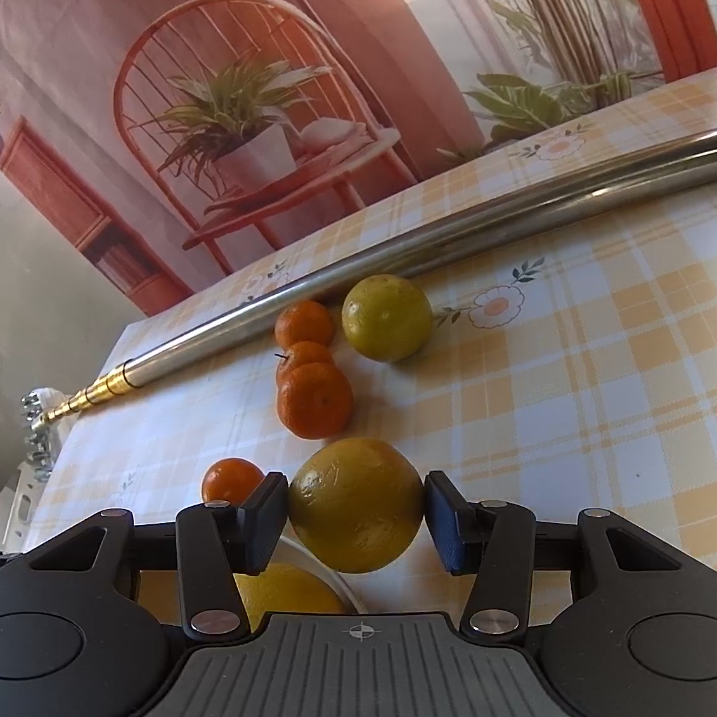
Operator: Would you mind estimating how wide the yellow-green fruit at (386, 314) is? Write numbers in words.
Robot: five centimetres
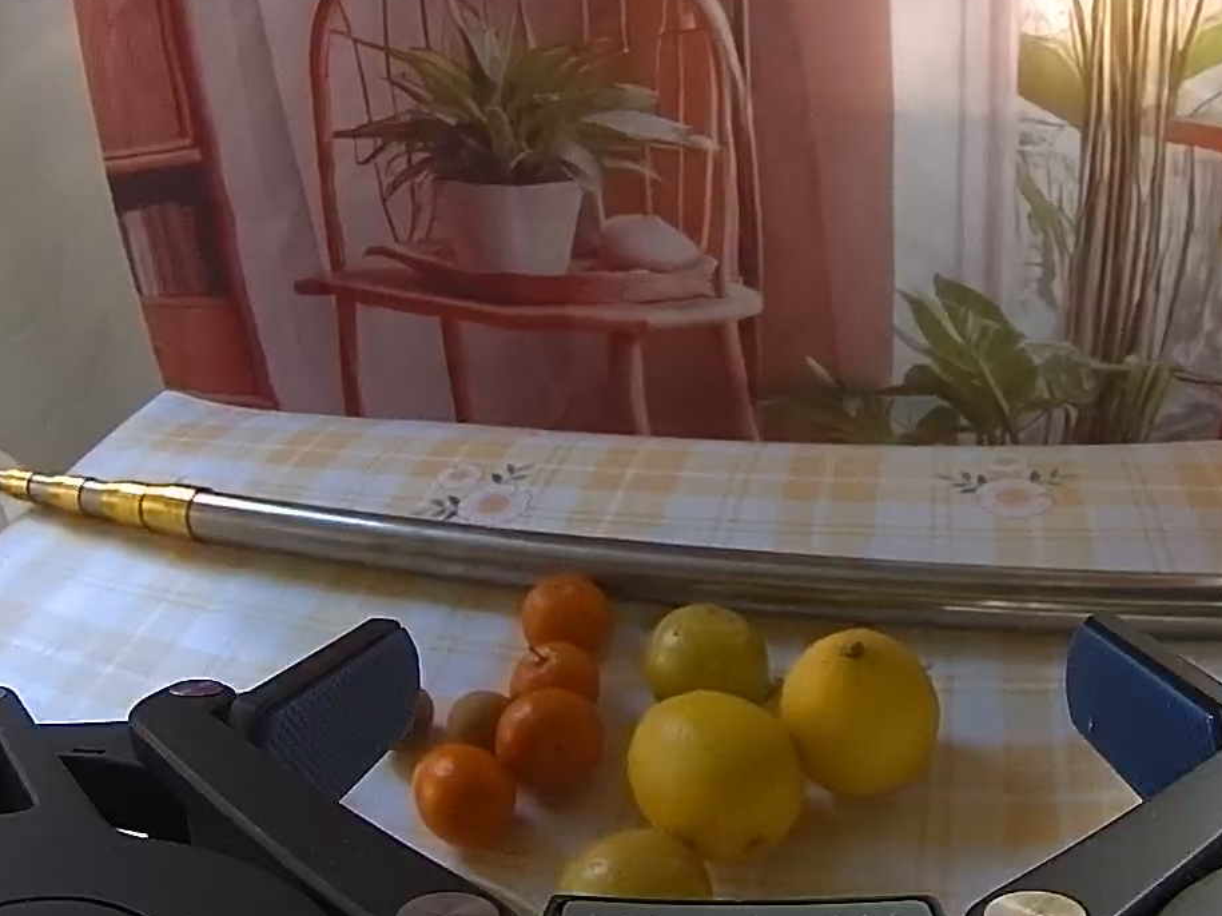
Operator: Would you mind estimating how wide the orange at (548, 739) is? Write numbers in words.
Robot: four centimetres
